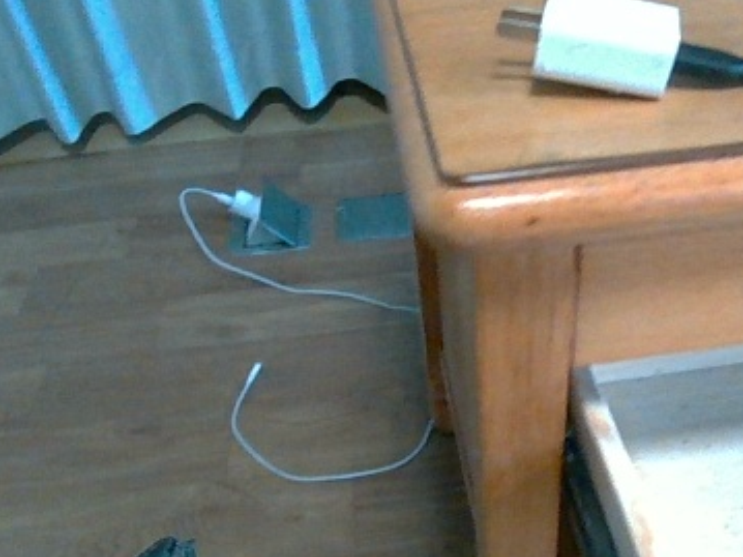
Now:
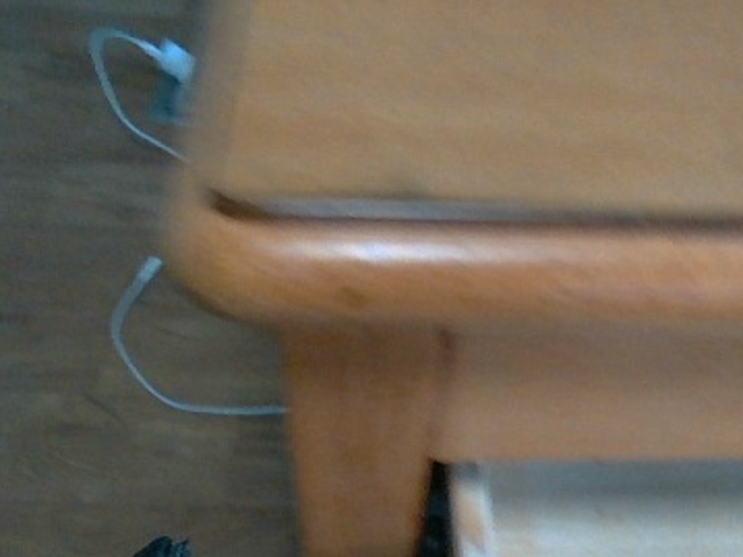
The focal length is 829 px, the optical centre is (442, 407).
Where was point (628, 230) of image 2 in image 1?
[682, 161]
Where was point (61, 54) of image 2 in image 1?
[147, 215]
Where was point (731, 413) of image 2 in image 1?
out of view
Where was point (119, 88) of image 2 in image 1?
[200, 233]
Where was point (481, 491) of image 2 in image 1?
[603, 398]
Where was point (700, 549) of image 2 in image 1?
out of view
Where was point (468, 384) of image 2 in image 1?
[594, 293]
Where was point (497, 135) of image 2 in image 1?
[594, 127]
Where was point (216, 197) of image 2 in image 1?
[445, 180]
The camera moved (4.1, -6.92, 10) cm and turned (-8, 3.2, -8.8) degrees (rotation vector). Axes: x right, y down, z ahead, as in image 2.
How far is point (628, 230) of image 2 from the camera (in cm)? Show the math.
Same point in image 1: (682, 161)
Lens distortion: small
With the camera's turn undone = (682, 161) rotated by (8, -3.2, 8.8) degrees = (688, 73)
Shift in y = 73 - 230 = -157 px
Pixels from centre = 73 - 407 = -334 px
Depth = (focal length × move down - pixels from centre × move ahead) / shift = (829 × (-6.92) - (-334) × 10) / (-157) = (-5736.68 - (-3340)) / (-157) = -2396.68 / (-157) = 15.3 cm
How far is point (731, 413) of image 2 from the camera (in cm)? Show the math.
Same point in image 1: out of view, so can't triangulate
Depth by eye ≈ 21.1 cm
